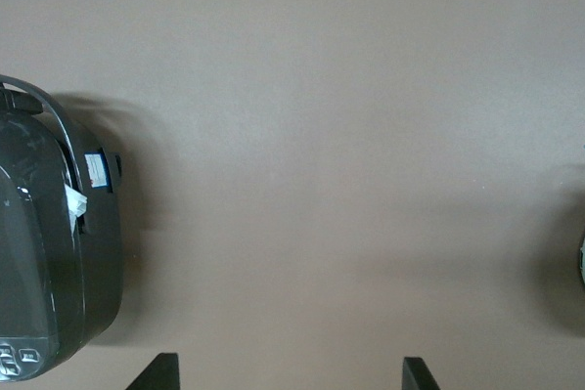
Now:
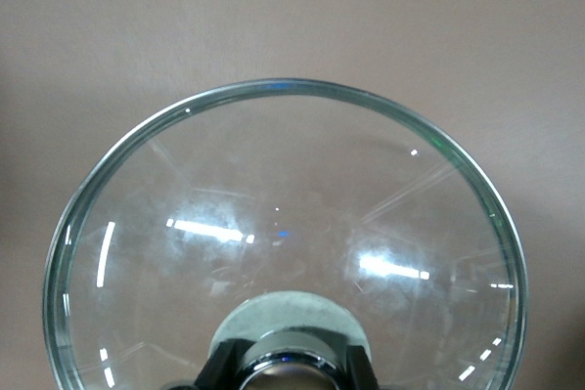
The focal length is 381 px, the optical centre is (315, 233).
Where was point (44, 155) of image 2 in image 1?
[206, 192]
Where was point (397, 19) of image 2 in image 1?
[393, 72]
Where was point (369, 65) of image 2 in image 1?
[383, 101]
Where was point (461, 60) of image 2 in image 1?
[434, 86]
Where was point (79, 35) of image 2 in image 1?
[219, 121]
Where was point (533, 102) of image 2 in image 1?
[482, 99]
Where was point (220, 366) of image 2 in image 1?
on the gripper
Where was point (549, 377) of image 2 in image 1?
[539, 266]
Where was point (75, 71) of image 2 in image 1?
[219, 141]
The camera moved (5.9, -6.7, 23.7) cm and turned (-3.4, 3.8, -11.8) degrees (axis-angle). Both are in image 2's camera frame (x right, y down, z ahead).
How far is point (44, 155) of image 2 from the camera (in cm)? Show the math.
In image 1: (206, 192)
Lens distortion: small
Without the rotation = (206, 192) rotated by (3.4, -3.8, 11.8) degrees = (191, 143)
Shift in x = 191 - 44 = 147 px
Pixels from centre = 191 - 315 = -124 px
Depth = (focal length * move right - pixels from centre * move ahead) / shift = (381 * 5.9 - (-124) * 23.7) / 147 = (2247.9 - (-2938.8)) / 147 = 5186.7 / 147 = 35.3 cm
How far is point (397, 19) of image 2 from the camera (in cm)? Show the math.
In image 1: (393, 72)
Lens distortion: small
Without the rotation = (393, 72) rotated by (3.4, -3.8, 11.8) degrees = (403, 65)
Shift in y = 65 - 19 = 46 px
Pixels from centre = 65 - 233 = -168 px
Depth = (focal length * move down - pixels from centre * move ahead) / shift = (381 * (-6.7) - (-168) * 23.7) / 46 = (-2552.7 - (-3981.6)) / 46 = 1428.9 / 46 = 31.1 cm
